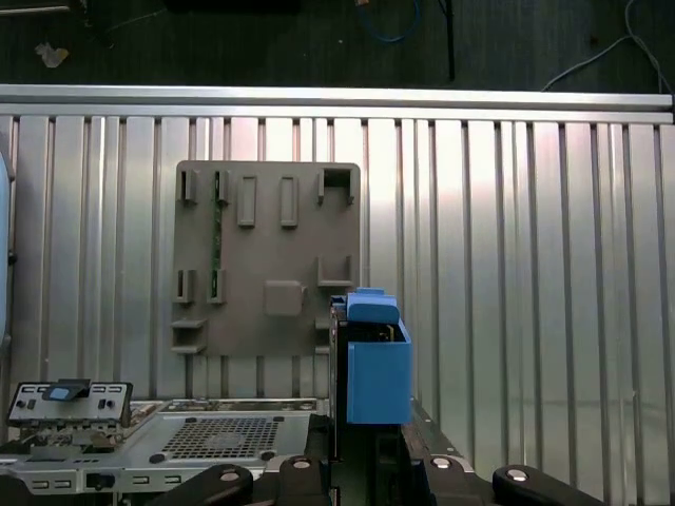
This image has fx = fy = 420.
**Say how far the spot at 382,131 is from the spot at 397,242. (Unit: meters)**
0.132

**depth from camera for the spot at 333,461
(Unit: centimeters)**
13.1

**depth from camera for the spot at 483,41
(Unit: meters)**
1.352

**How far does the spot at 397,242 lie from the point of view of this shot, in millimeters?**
483

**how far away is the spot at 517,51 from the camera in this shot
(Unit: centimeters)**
135.7

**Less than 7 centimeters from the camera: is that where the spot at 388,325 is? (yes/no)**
No

